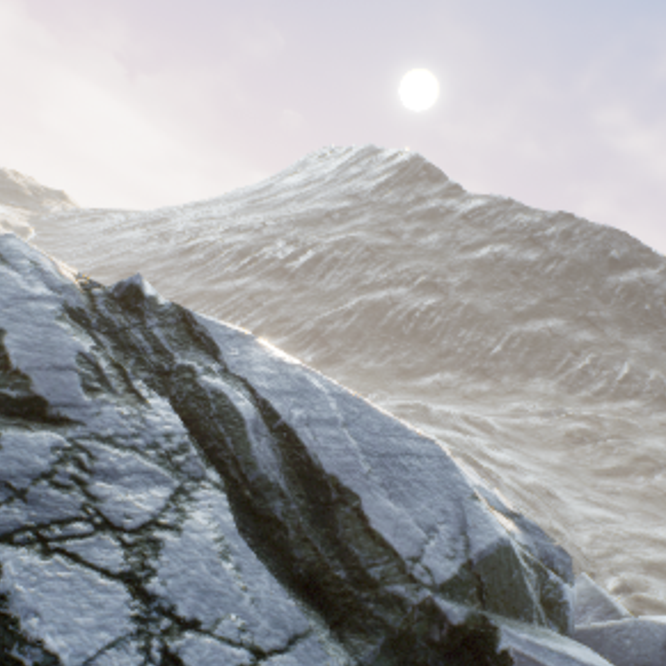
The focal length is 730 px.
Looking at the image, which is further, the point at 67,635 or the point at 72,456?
the point at 72,456

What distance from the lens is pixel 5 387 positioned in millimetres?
11757

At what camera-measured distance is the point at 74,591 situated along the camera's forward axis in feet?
28.6

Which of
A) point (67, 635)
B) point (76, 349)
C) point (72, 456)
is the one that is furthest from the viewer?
point (76, 349)

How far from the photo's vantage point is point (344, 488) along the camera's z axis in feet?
41.9

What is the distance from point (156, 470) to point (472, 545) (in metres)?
5.75

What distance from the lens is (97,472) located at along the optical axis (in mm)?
10708

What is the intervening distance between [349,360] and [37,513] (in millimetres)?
68287

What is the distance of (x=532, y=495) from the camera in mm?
42959

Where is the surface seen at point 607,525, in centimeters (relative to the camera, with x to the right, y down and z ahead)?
(1645, 1172, 4371)

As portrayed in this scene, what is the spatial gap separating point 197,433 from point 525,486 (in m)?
36.3

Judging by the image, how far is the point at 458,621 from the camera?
11403 mm

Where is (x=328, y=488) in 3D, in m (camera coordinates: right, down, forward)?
(-0.10, 2.80, 12.82)

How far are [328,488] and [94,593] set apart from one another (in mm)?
4936

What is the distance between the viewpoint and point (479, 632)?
11537mm

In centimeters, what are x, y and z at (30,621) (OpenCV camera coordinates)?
(-350, 336, 826)

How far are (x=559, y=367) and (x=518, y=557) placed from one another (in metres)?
67.7

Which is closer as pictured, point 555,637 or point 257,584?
point 257,584

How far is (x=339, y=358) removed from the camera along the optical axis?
256 ft

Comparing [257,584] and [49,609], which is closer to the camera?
[49,609]

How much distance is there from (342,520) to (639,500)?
4520cm

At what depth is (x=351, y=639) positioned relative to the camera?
11.0m

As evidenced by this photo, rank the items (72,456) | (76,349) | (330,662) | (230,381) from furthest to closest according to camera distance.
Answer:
1. (230,381)
2. (76,349)
3. (72,456)
4. (330,662)
